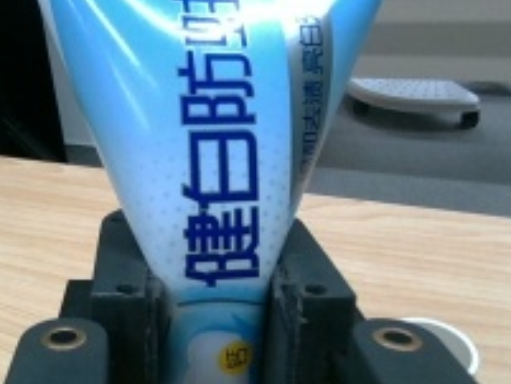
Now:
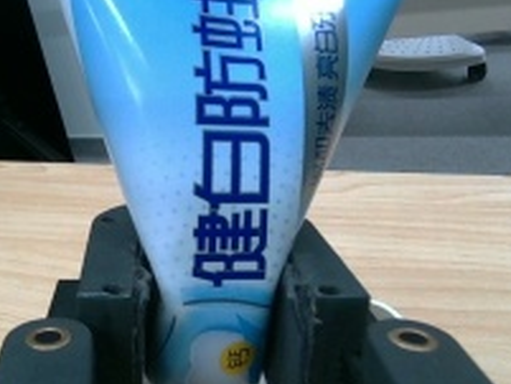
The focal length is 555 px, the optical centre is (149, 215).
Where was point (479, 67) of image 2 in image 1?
[472, 114]
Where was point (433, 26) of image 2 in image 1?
[434, 70]
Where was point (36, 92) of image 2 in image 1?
[39, 95]
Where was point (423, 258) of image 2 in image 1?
[441, 291]
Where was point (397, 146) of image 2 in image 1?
[389, 183]
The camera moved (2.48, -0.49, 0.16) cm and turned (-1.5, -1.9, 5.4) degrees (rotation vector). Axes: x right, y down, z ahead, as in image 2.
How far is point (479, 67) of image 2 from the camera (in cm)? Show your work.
Match in image 1: (472, 114)
Lens distortion: small
Corrected for the turn = (472, 114) rotated by (1.5, 1.9, -5.4) degrees = (487, 65)
Disparity in x = 487 − 479 = 8 px, too small to triangulate
Depth ≈ 173.6 cm
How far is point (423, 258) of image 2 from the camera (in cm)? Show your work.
Match in image 1: (441, 291)
Lens distortion: small
Corrected for the turn = (441, 291) rotated by (1.5, 1.9, -5.4) degrees = (469, 248)
Disparity in x = 469 − 423 = 46 px
Pixels from centre = 469 − 149 = 320 px
Depth = (focal length × move right − pixels from centre × move ahead) / disparity = (555 × 2.48 − 320 × 0.16) / 46 = (1376.4 − 51.2) / 46 = 1325.2 / 46 = 28.8 cm
